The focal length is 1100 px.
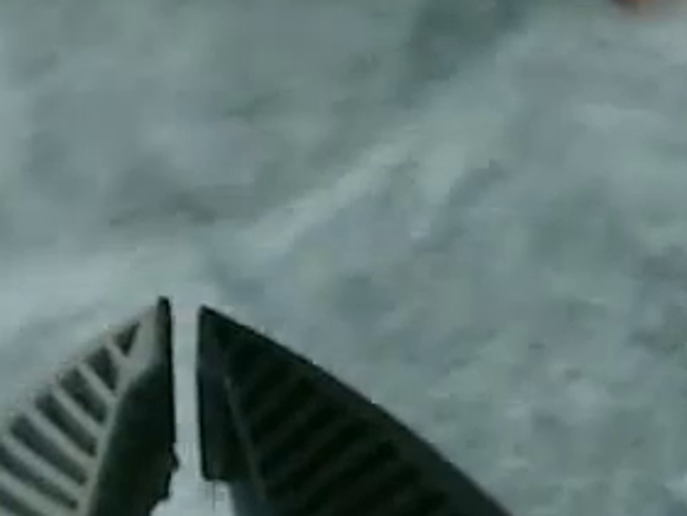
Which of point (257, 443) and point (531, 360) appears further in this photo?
point (531, 360)

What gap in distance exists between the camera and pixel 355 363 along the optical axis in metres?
0.195

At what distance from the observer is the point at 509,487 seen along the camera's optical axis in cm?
19.5

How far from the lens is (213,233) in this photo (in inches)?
7.52

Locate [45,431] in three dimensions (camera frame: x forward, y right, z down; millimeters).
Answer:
(104, -28, 16)

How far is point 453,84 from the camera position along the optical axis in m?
0.175

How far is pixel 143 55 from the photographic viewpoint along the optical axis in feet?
0.600

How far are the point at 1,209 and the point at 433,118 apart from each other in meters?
0.078

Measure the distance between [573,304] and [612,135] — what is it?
0.093 feet

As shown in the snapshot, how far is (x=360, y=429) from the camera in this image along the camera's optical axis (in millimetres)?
107

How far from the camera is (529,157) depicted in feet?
0.578

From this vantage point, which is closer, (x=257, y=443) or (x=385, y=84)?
(x=257, y=443)

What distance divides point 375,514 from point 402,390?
97mm

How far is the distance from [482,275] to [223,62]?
0.056m

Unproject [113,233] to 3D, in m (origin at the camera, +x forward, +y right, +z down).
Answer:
(0.193, -0.041, -0.004)

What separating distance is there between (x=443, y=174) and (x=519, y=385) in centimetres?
3.8

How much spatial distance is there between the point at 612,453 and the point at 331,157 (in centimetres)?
6.9

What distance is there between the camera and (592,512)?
0.194m

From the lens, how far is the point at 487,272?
18.3 centimetres

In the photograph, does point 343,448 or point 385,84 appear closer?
point 343,448

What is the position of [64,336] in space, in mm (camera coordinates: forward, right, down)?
(197, -50, 14)
